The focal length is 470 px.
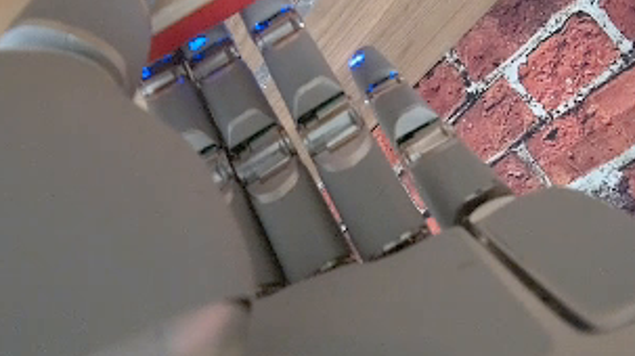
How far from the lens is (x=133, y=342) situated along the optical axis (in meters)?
0.04

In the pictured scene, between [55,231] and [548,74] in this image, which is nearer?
[55,231]

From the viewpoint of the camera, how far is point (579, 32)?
44.9cm

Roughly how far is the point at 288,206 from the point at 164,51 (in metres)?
0.06

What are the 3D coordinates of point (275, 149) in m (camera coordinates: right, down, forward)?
(-0.011, -0.007, 0.117)

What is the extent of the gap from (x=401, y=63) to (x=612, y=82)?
0.20 metres

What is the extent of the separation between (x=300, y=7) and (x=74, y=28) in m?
0.27

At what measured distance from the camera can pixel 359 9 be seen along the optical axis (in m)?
0.37

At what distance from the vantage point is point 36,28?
0.08m

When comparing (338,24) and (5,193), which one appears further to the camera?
(338,24)

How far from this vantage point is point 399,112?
0.13 metres

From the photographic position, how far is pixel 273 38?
12.9cm

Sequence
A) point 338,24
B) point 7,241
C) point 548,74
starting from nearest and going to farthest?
point 7,241
point 338,24
point 548,74

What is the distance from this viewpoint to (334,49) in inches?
16.04

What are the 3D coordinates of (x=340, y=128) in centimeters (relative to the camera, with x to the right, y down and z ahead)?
(0.6, -1.2, 11.9)

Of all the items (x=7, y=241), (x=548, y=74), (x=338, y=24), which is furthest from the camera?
(x=548, y=74)

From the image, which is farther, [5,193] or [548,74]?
[548,74]

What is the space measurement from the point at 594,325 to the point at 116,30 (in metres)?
0.09

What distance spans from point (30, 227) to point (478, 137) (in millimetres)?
545

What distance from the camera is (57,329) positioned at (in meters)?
0.04

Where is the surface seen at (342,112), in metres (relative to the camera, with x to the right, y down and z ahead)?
(0.006, -0.016, 0.120)

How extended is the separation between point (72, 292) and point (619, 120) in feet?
1.66

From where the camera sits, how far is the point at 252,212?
117mm
